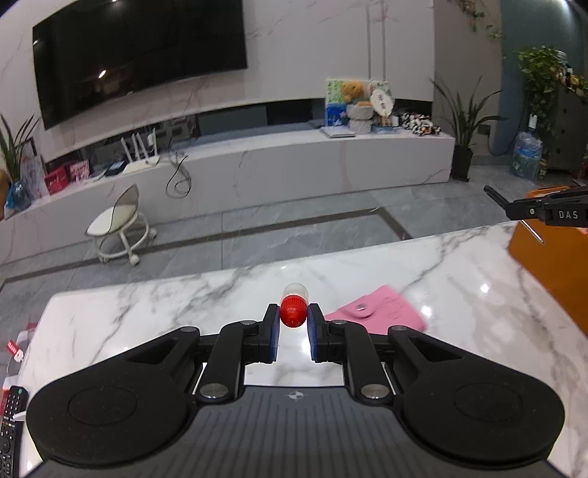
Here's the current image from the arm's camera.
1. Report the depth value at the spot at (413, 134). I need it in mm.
I'd estimate 1411mm.
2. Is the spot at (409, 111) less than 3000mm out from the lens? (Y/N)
Y
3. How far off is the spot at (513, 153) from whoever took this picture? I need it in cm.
186.2cm, roughly.
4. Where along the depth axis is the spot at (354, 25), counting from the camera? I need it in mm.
Maybe 1145mm.
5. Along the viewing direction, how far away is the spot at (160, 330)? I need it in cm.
About 30.9cm.
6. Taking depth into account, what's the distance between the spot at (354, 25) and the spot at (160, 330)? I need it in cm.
Roughly 165.8cm.
